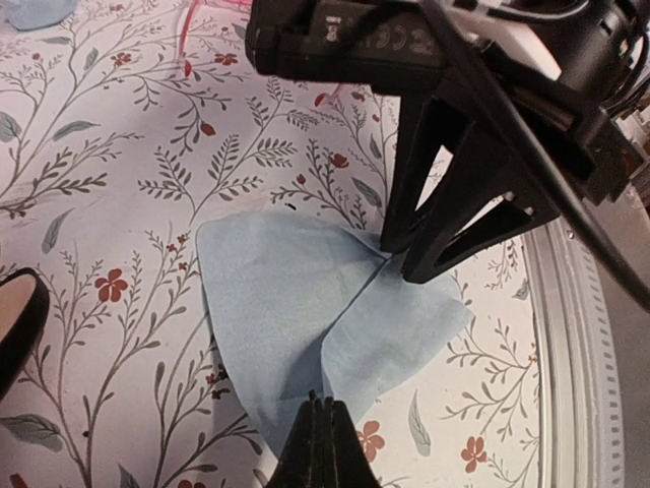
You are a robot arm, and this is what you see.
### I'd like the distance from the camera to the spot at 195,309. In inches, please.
The depth is 5.2 inches.

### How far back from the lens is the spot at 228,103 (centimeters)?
The depth is 19.7 centimeters.

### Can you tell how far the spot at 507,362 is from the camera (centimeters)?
Somewhere near 17.5 centimeters.

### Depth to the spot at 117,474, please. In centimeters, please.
The camera is 8.8 centimeters from the spot at 117,474.

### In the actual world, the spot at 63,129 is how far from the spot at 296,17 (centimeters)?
Around 15.4 centimeters, point to point.

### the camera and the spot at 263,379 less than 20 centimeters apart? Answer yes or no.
Yes

